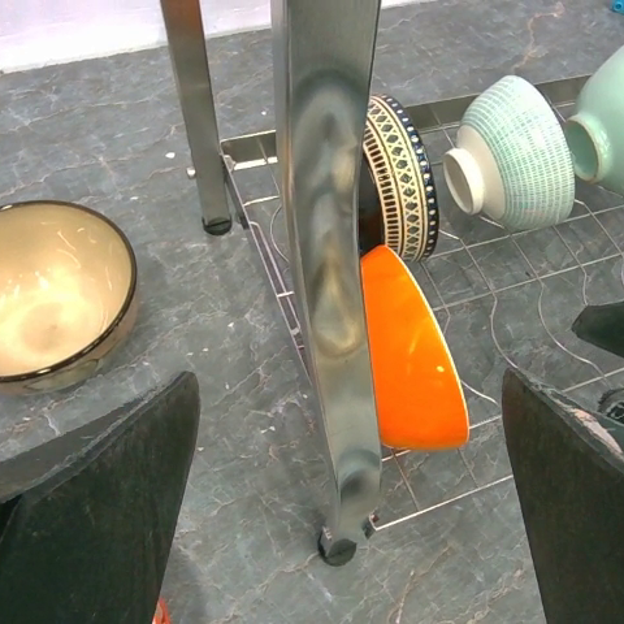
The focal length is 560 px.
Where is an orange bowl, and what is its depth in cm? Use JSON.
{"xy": [417, 386], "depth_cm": 25.9}
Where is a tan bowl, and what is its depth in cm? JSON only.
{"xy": [20, 289], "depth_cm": 37.4}
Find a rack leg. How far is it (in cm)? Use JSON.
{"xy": [325, 29], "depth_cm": 11.0}
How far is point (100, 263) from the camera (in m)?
0.372
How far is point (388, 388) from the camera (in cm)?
26.3
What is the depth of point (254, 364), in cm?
39.3
